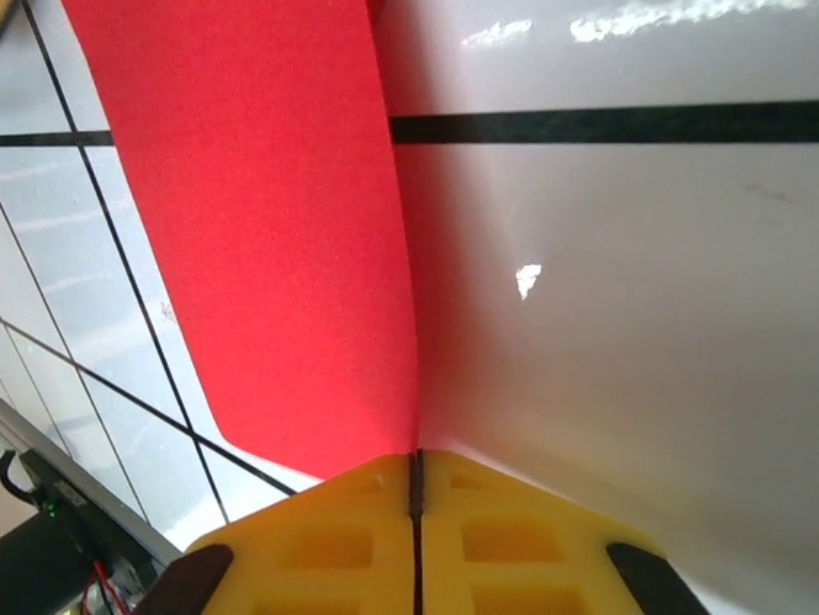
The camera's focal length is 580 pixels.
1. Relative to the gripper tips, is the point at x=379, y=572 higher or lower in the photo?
lower
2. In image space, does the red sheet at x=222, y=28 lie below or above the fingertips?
above
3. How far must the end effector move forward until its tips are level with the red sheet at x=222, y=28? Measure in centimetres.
3.1
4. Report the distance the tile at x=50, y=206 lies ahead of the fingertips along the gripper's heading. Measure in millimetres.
111
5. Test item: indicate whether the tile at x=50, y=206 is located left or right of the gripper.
left
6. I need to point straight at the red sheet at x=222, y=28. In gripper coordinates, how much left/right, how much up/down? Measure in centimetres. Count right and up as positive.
(-3.1, 6.6)
